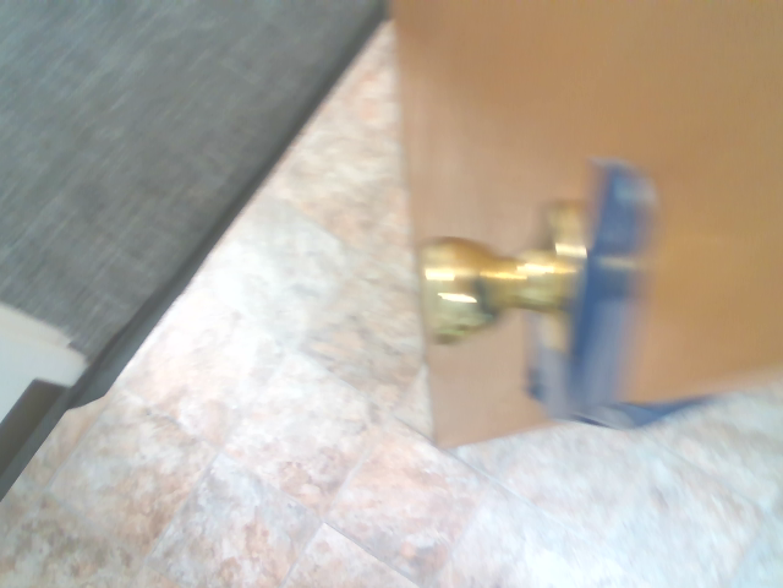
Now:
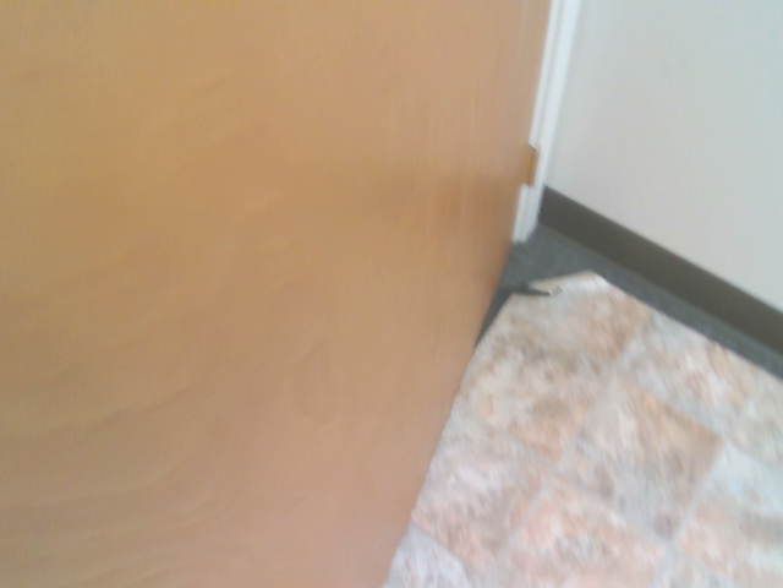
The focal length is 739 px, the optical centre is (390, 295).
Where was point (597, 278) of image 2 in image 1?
out of view
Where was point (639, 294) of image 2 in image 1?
out of view
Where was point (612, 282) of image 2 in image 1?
out of view
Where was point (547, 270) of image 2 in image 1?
out of view
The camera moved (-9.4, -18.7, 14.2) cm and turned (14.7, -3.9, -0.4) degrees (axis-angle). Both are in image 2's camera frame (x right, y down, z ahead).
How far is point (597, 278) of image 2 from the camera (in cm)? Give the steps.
Match in image 1: out of view, so can't triangulate
Depth ~ 137.0 cm
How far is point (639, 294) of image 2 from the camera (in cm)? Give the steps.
Match in image 1: out of view, so can't triangulate
Depth ~ 135.0 cm
